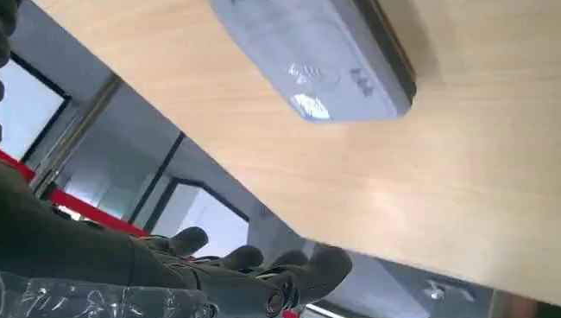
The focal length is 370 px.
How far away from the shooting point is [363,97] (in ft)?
0.737

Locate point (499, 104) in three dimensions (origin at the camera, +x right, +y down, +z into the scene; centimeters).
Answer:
(13.1, -3.3, 23.4)

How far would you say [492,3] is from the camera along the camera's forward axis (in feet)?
0.587

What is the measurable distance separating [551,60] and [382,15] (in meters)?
0.085

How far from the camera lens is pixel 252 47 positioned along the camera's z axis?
0.735ft

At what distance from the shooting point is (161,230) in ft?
12.015

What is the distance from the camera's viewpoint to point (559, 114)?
0.222 meters

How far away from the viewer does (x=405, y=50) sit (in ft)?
0.731

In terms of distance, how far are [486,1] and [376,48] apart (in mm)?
51

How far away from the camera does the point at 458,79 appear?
228mm

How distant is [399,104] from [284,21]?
8.2cm

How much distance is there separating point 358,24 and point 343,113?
0.229ft

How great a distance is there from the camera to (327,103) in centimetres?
24.3

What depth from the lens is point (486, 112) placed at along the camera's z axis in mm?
244

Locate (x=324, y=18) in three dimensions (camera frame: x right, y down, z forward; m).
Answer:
(0.021, -0.068, 0.185)

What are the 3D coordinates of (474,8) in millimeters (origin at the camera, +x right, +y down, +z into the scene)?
(91, -71, 184)

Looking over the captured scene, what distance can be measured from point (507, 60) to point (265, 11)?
128 millimetres
